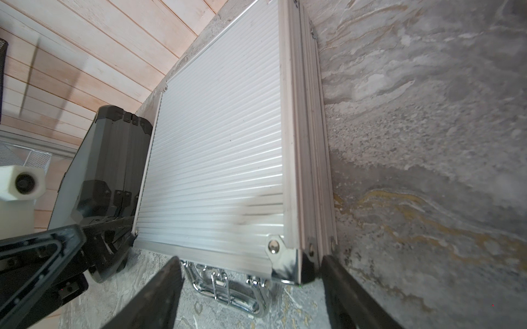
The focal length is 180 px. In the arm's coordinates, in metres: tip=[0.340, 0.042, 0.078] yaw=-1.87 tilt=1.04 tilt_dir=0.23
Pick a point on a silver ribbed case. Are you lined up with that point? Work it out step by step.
Silver ribbed case: pixel (235, 206)
Spot straight below the gripper: (259, 266)
Offset right in the image: about -0.020 m
Offset up in the image: about 0.031 m
Image right, in the arm's axes = (cos(yaw), sin(yaw)) = (cos(-1.87), sin(-1.87)) = (-0.295, -0.956)
Image up, in the arm's axes = (-sin(yaw), cos(yaw)) = (0.956, -0.295)
Move = offset right * image right + offset up * image up = -0.020 * (-0.295, -0.956) + 0.031 * (0.956, -0.295) = (0.036, 0.010) m
Goal = tip + move = (0.340, 0.042) + (0.036, 0.010) = (0.376, 0.052) m
Distance to move = sqrt(0.036^2 + 0.010^2) = 0.037 m
Lined up (within 0.02 m)? 0.037 >= 0.02, so no
